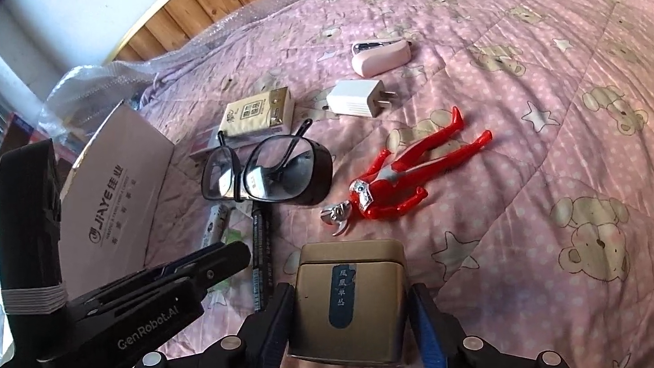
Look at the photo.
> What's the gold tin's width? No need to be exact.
A gripper closing on the gold tin needs an opening of about 0.04 m.
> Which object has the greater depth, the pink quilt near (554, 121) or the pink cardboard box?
Between the pink cardboard box and the pink quilt, the one that lies farther from the camera is the pink cardboard box.
